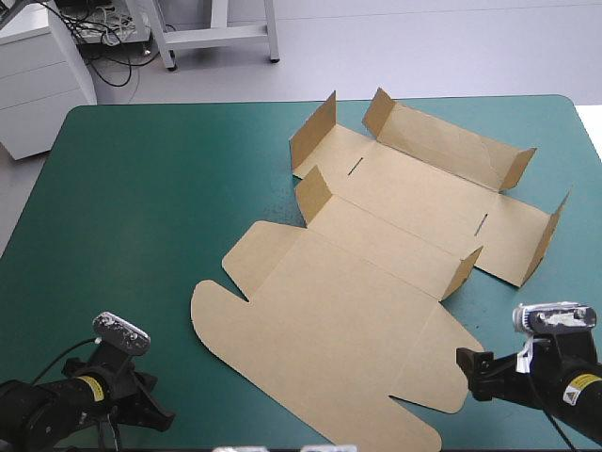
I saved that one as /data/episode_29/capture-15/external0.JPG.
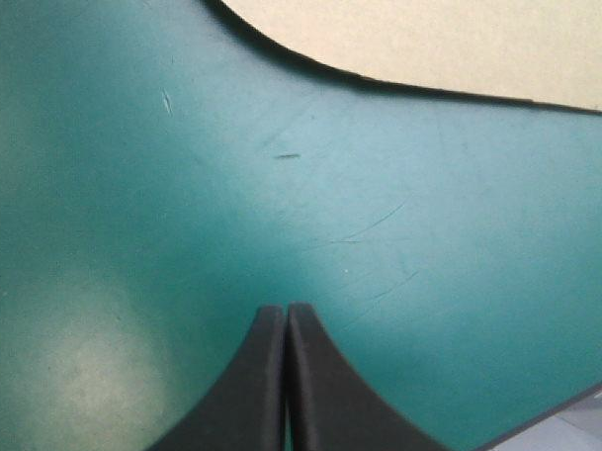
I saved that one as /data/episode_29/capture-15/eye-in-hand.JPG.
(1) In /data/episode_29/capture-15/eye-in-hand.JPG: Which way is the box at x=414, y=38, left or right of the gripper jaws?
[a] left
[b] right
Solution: [b] right
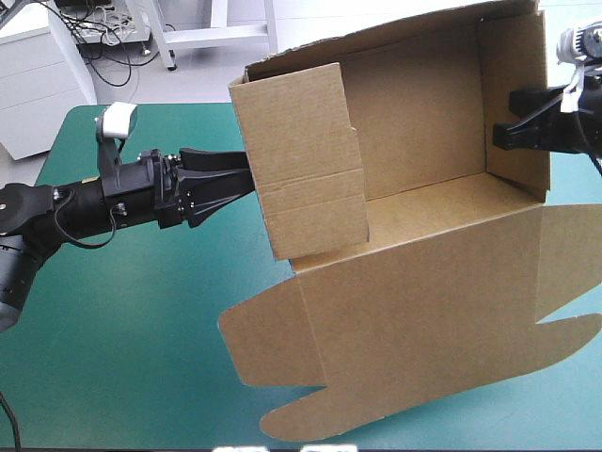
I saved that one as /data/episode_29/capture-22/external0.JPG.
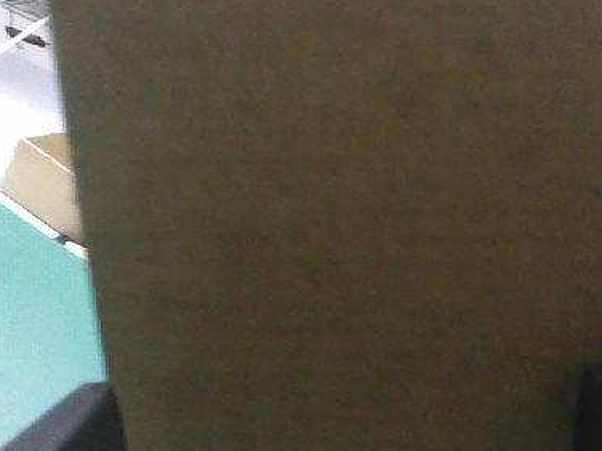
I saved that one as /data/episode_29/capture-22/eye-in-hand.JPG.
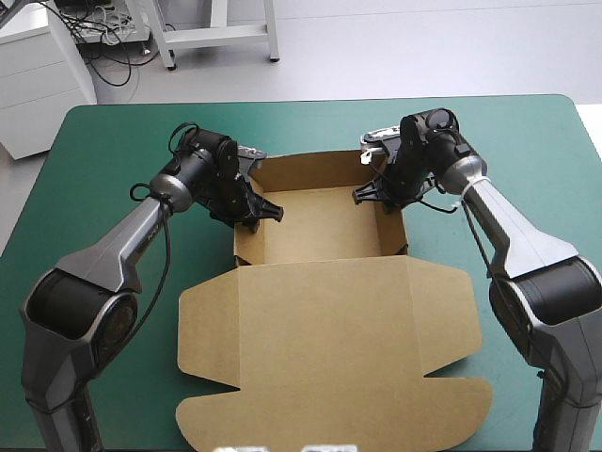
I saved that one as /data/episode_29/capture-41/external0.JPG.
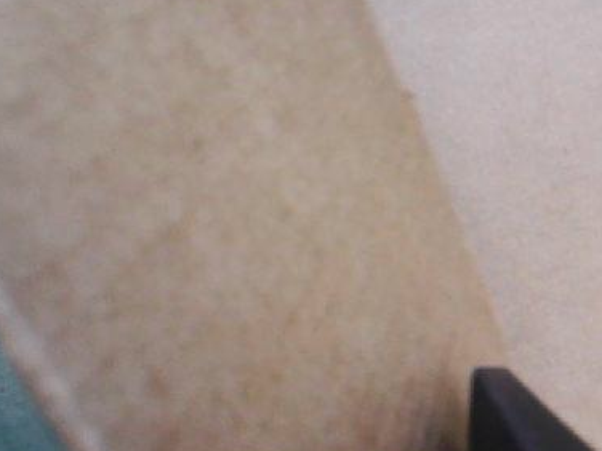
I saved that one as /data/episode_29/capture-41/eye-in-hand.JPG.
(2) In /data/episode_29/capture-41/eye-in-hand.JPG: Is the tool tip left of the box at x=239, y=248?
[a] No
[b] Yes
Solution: [a] No
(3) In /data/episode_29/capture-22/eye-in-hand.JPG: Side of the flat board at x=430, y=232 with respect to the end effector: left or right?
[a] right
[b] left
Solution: [a] right
